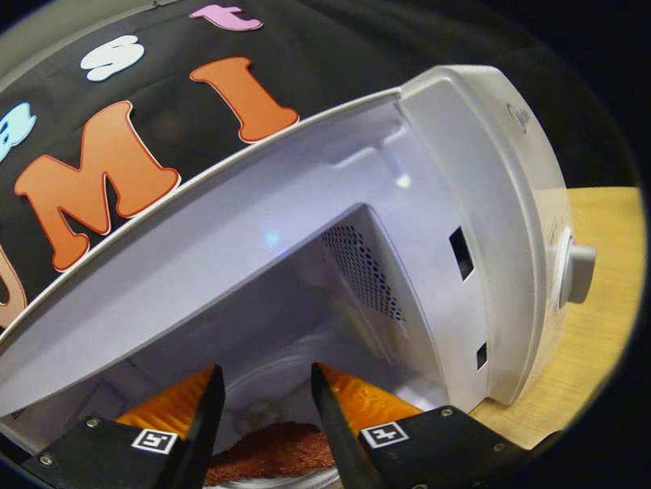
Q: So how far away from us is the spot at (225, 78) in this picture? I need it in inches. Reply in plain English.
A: I'd estimate 17.2 in.
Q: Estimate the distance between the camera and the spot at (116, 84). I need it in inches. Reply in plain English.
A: Somewhere near 12.9 in.
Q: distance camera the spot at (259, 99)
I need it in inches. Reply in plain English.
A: Close to 18.4 in.
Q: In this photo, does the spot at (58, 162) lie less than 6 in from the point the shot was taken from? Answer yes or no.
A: No.
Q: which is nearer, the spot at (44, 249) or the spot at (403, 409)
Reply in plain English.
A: The spot at (403, 409) is closest.
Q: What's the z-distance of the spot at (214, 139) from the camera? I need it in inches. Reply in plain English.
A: Looks like 16.8 in.
